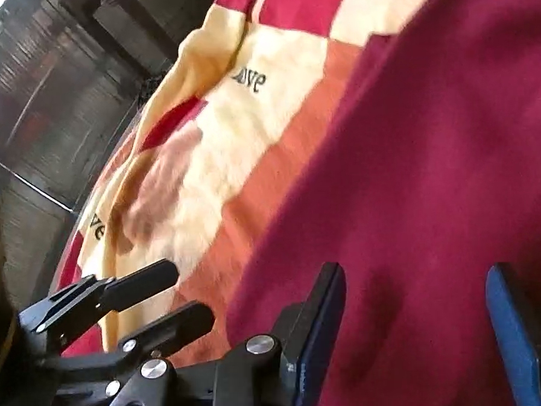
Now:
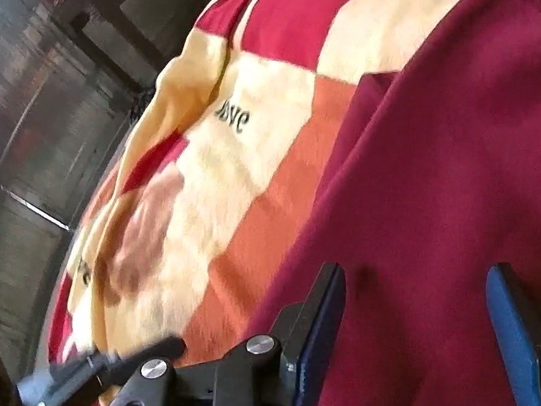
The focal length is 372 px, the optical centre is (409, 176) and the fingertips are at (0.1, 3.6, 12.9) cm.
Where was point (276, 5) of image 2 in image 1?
out of view
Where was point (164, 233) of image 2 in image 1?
[181, 182]
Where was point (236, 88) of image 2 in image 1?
[253, 56]
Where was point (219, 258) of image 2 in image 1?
[233, 200]
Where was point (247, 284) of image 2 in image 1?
[257, 222]
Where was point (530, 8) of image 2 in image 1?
out of view
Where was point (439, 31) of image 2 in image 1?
out of view
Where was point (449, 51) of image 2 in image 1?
[442, 13]
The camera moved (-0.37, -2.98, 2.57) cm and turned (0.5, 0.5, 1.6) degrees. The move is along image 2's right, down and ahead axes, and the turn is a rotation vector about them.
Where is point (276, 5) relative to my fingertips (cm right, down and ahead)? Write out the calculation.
Match in image 1: out of view, so can't triangulate
Depth by eye ~ 26.9 cm
Right of the camera ~ -10.9 cm
Down from the camera ~ -14.0 cm
Offset = (right, down, depth) - fingertips = (-10.9, -14.0, 26.9) - (0.1, 3.6, 12.9) = (-11.0, -17.6, 14.0) cm
Would closing now pinch that exact spot? no
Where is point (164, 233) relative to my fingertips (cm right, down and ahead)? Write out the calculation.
Match in image 1: (181, 182)
Lens distortion: too large to triangulate
Depth by eye ~ 22.7 cm
Right of the camera ~ -17.9 cm
Down from the camera ~ 4.2 cm
Offset = (right, down, depth) - fingertips = (-17.9, 4.2, 22.7) - (0.1, 3.6, 12.9) = (-18.0, 0.6, 9.8) cm
Would closing now pinch that exact spot? no
